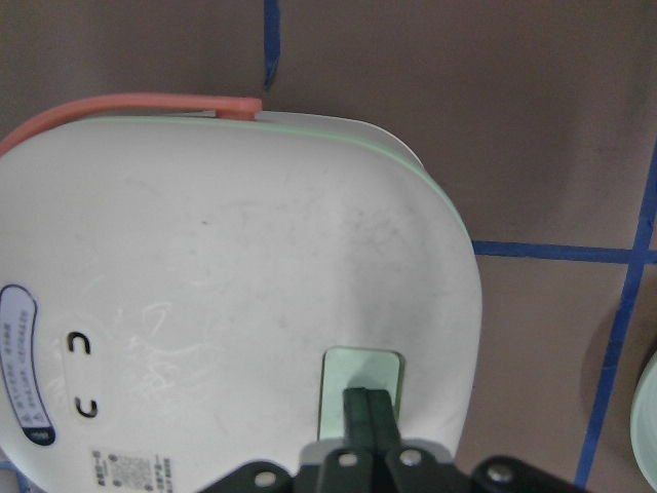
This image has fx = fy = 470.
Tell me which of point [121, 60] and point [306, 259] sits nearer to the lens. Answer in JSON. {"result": "point [306, 259]"}
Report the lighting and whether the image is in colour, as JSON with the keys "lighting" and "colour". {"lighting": "somewhat dim", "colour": true}
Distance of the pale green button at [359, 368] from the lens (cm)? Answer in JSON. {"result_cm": 14.9}
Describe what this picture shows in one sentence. A white, rounded appliance-like object with a pale green rim and a reddish handle sits on a brown surface marked with blue tape, with a black gripper reaching its pale green button.
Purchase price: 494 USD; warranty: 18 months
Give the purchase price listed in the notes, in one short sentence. The purchase price is 494 USD.
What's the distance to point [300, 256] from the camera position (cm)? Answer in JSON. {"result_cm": 14.1}
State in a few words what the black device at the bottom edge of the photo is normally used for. Gripping and manipulating objects
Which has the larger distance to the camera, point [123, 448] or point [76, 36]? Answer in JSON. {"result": "point [76, 36]"}
